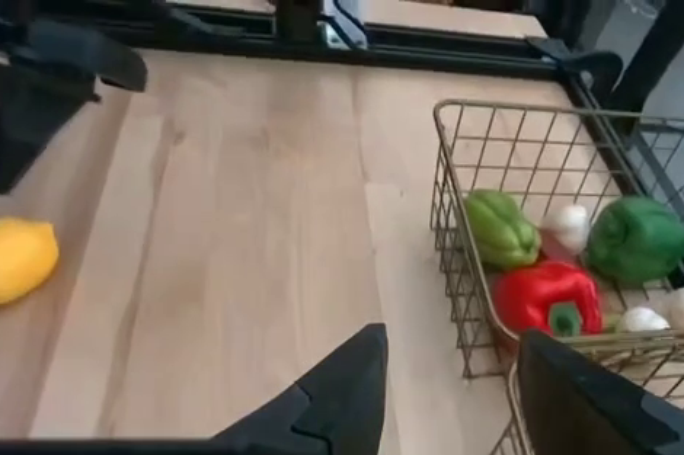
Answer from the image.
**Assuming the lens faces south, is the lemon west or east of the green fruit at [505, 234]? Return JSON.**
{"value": "east"}

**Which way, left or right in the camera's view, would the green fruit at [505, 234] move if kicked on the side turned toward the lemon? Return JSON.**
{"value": "right"}

